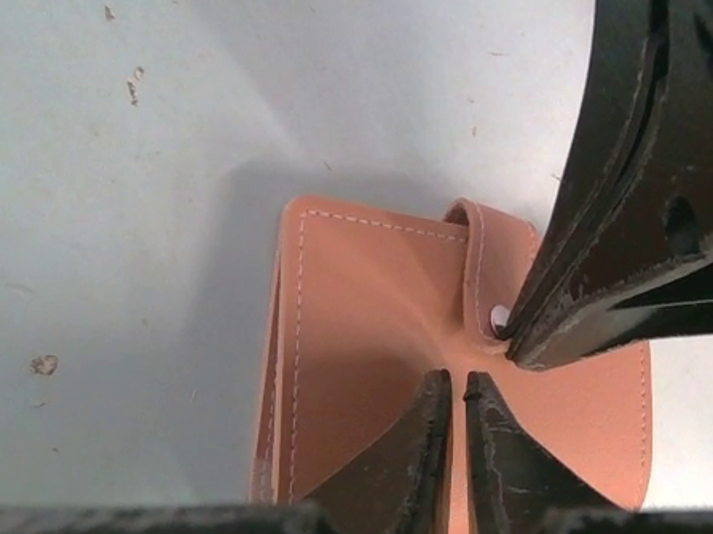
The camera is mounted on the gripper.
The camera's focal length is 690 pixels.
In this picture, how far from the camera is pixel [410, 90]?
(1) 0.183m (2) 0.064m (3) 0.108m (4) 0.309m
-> 1
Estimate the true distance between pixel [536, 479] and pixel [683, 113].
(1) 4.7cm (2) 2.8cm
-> 1
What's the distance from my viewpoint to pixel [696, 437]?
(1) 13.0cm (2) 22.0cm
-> 2
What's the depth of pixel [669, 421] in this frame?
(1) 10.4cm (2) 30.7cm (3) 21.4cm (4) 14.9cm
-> 3
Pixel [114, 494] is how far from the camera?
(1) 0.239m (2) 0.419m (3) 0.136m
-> 3
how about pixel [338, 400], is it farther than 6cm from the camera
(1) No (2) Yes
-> 2
